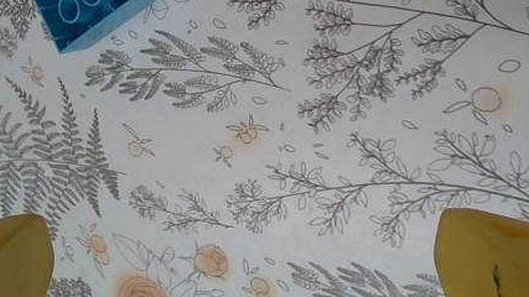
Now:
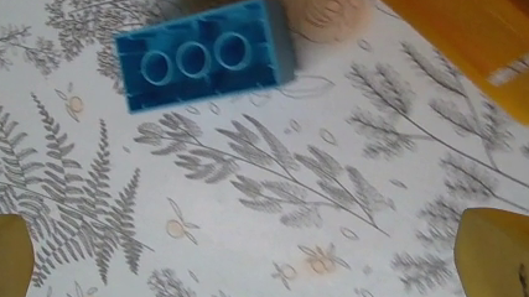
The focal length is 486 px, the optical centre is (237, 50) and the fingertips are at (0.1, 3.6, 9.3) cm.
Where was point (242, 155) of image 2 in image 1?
[164, 65]
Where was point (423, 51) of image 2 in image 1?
out of view
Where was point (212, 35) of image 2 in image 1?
out of view
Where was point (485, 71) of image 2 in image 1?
out of view
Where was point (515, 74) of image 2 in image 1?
out of view
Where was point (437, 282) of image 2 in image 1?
[336, 116]
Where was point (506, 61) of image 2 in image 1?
out of view
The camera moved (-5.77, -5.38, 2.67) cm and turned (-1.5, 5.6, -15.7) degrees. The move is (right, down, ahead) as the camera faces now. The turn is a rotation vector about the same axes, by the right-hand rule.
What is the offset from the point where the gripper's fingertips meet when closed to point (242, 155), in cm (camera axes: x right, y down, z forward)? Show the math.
Match in image 1: (164, 65)
Lens distortion: small
Without the rotation = (164, 65) rotated by (1.5, -5.6, 15.7) degrees = (116, 25)
Disparity in y = 25 - 155 = -130 px
Pixels from centre = 25 - 50 = -25 px
Depth = (focal length * move down - pixels from centre * move ahead) / disparity = (486 * (-5.38) - (-25) * 2.67) / (-130) = (-2614.68 - (-66.75)) / (-130) = -2547.93 / (-130) = 19.6 cm
Right of the camera = (x - centre x) * depth / focal length = (242 - 237) * 19.6 / 486 = 0.2 cm
Down from the camera = (y - centre y) * depth / focal length = (155 - 50) * 19.6 / 486 = 4.2 cm
From the fingertips = (right, down, depth) - fingertips = (0.2, 4.2, 19.6) - (0.1, 3.6, 9.3) = (0.1, 0.6, 10.3) cm
If I closed now, would that point be between the fingertips? no
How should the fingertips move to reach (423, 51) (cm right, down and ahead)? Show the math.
Match in image 1: out of view, so can't triangulate
Estimated depth: about 16.6 cm
Right of the camera = (x - centre x) * depth / focal length = (423 - 237) * 16.6 / 486 = 6.4 cm
Down from the camera = (y - centre y) * depth / focal length = (51 - 50) * 16.6 / 486 = 0.0 cm
From the fingertips = (right, down, depth) - fingertips = (6.4, 0.0, 16.6) - (0.1, 3.6, 9.3) = (6.3, -3.6, 7.3) cm
If I closed now, would that point be between the fingertips? no
